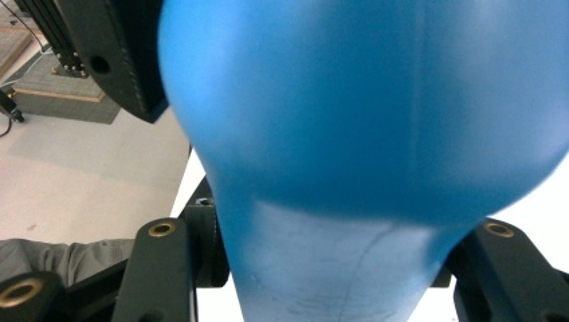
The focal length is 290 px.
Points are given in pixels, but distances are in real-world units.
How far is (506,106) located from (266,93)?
1.28 inches

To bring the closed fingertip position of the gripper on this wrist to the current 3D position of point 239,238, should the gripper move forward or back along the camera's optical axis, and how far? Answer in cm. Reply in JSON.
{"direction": "back", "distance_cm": 5.1}

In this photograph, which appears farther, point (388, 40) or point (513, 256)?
point (513, 256)

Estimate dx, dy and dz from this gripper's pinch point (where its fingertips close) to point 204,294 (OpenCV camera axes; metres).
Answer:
(-0.081, 0.116, 0.153)

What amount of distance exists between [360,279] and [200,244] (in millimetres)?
43

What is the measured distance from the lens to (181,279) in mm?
58

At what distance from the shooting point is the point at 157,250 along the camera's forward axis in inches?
2.61

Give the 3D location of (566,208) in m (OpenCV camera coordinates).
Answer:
(0.327, 0.055, 0.335)

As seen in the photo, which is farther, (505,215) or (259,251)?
(505,215)

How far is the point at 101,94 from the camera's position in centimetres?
132.3

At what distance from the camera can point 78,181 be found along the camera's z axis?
3.549 ft

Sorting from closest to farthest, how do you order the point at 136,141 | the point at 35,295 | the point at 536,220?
the point at 35,295 < the point at 536,220 < the point at 136,141

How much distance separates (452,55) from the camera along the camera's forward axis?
36 mm

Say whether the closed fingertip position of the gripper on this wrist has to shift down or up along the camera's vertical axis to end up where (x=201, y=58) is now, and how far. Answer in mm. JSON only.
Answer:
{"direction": "up", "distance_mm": 21}

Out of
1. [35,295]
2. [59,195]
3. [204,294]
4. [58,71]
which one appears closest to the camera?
[35,295]

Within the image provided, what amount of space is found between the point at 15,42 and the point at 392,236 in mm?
2169

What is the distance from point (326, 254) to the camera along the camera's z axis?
0.055 metres

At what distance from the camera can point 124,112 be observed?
1.297m

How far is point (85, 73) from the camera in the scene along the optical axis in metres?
1.373

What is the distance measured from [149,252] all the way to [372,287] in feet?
0.166

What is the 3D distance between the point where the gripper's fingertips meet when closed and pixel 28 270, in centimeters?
41.6

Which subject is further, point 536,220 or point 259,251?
point 536,220

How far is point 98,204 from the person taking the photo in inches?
40.49

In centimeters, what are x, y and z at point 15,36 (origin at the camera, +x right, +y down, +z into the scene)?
(-144.6, -66.7, 156.5)

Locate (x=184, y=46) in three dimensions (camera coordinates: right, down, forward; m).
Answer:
(-0.014, -0.016, 0.041)

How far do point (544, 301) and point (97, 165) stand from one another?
132.2 centimetres
